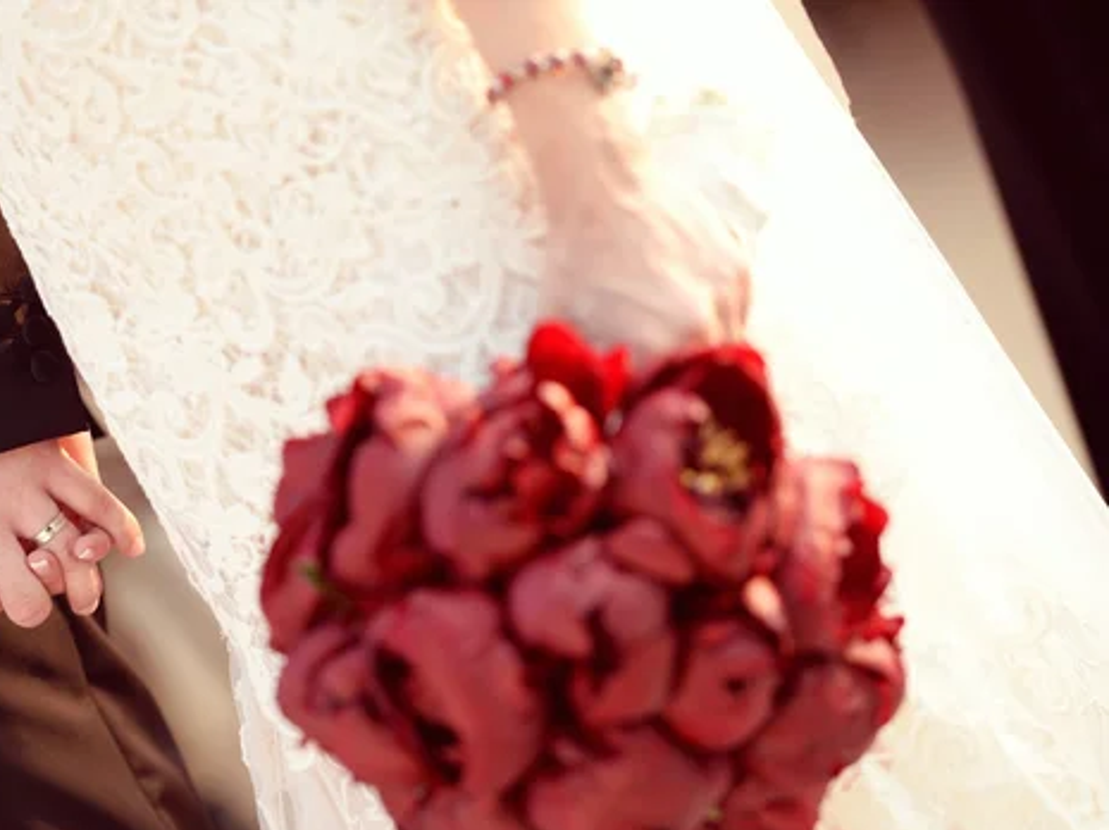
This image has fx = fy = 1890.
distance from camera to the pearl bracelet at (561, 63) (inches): 32
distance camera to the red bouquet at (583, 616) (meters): 0.67
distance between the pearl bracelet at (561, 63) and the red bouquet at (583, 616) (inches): 10
